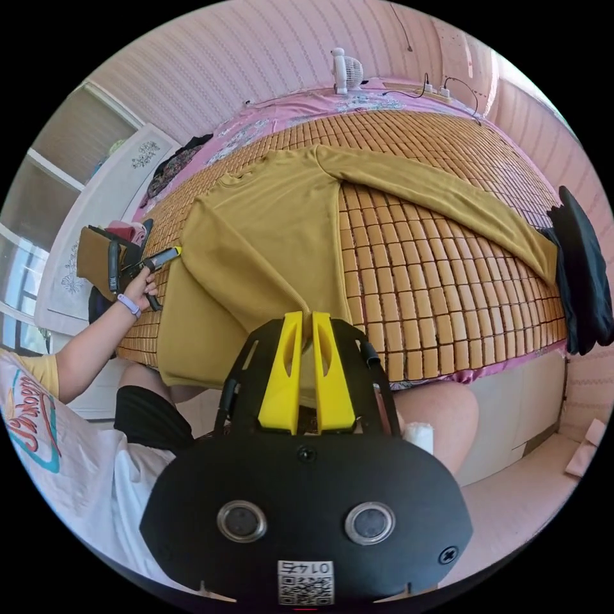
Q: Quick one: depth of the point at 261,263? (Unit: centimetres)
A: About 27.3 centimetres from the camera.
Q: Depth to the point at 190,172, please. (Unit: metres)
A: 0.608 metres or so.
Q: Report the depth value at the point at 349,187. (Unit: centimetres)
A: Its depth is about 28.3 centimetres.
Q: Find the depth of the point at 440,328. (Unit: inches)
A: Around 7.6 inches.
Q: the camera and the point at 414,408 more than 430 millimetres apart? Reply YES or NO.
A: NO
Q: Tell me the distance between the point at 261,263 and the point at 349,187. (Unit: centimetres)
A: Around 21.7 centimetres, point to point.
